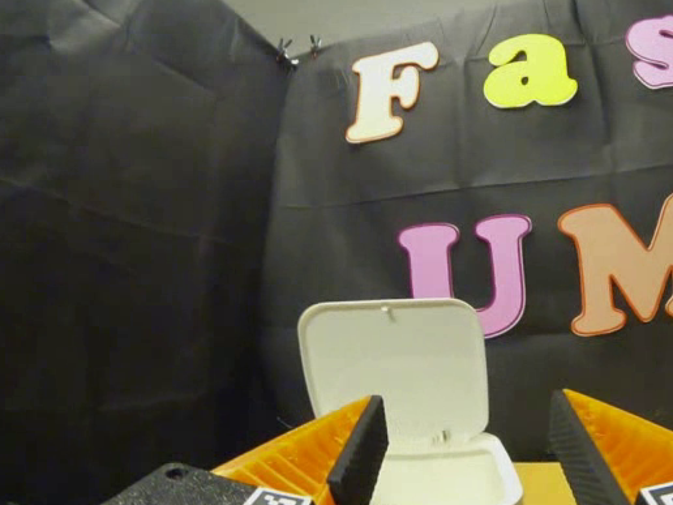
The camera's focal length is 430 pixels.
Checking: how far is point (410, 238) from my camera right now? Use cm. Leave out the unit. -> 93.8
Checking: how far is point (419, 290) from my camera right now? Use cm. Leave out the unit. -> 92.3
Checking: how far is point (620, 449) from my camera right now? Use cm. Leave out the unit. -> 8.8
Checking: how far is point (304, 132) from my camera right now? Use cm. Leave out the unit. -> 113.2
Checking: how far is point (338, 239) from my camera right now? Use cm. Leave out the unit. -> 104.2
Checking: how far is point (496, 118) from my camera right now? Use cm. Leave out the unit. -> 83.1
